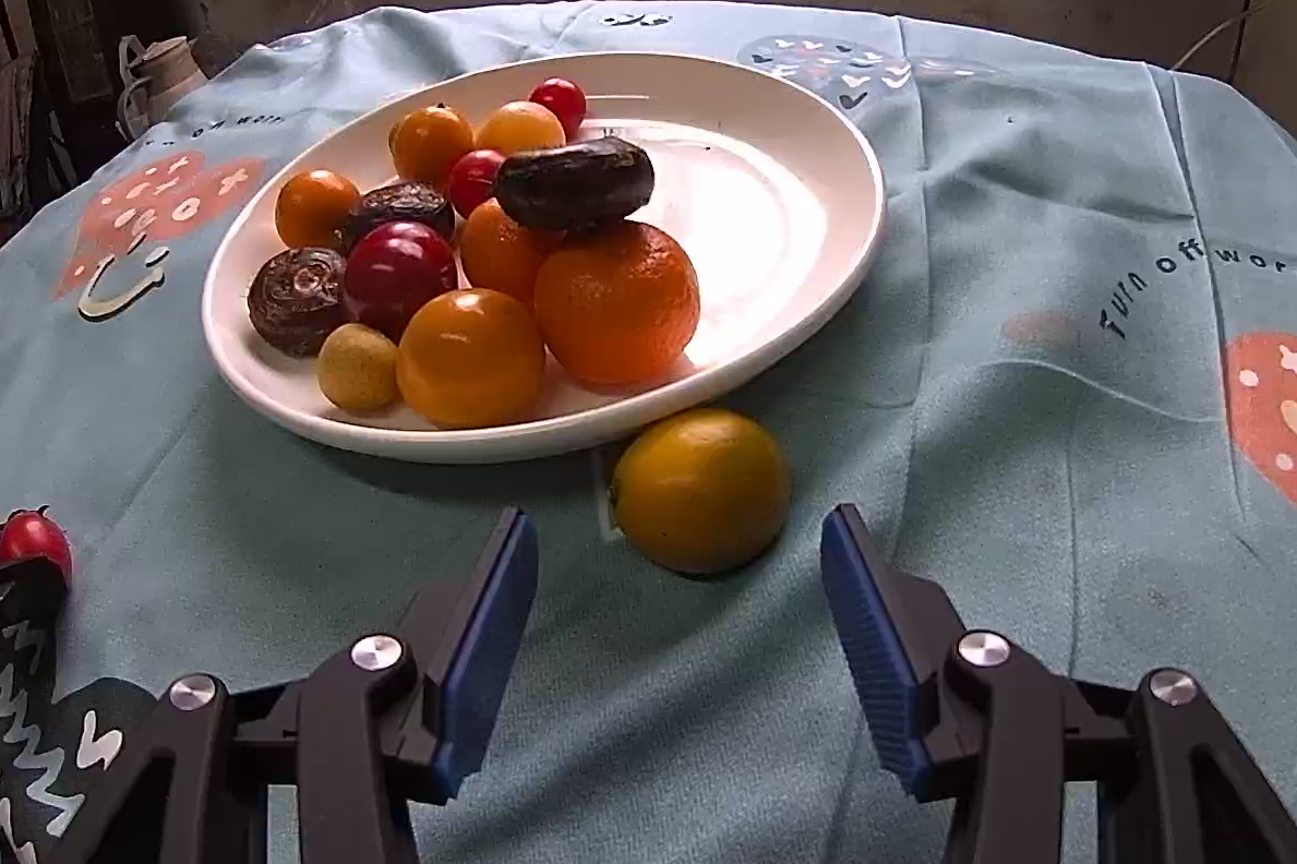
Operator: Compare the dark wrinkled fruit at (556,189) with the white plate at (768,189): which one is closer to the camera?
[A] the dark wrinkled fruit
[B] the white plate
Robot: [A] the dark wrinkled fruit
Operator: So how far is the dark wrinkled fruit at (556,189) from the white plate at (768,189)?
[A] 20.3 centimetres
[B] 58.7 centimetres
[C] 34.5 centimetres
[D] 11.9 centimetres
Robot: [D] 11.9 centimetres
